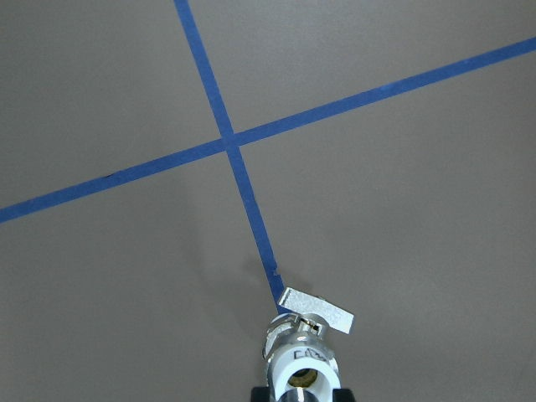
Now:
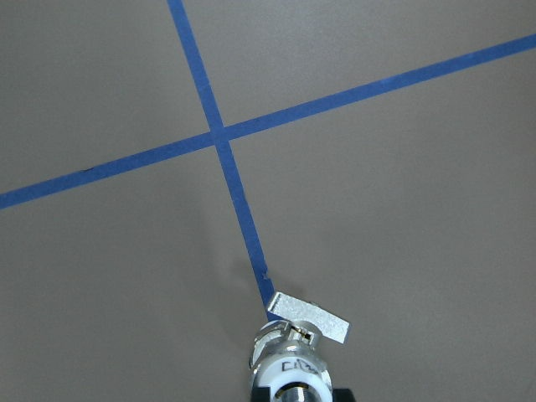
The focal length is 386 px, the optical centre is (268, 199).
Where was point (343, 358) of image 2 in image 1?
[349, 347]
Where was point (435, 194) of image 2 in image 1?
[433, 194]
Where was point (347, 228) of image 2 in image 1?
[350, 226]
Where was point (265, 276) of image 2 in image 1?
[275, 272]
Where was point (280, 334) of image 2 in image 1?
[290, 326]
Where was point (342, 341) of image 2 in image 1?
[347, 331]
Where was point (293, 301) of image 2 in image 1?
[302, 296]
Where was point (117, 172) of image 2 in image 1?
[136, 178]
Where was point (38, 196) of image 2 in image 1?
[62, 201]
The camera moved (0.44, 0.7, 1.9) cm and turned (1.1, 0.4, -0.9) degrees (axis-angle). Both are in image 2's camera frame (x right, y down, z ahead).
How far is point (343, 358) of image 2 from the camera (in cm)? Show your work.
Same point in image 1: (349, 347)
Lens distortion: small
With the camera's turn undone = (349, 347) rotated by (-1.1, -0.4, 0.9) degrees = (344, 357)
Parallax in x = 344 - 343 = 1 px, too small to triangulate
Estimated depth ≈ 26.7 cm
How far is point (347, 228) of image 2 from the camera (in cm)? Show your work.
Same point in image 1: (350, 226)
Lens distortion: small
With the camera's turn undone = (350, 226) rotated by (-1.1, -0.4, 0.9) degrees = (347, 235)
Parallax in y = 235 - 228 = 7 px, too small to triangulate
Estimated depth ≈ 27.2 cm
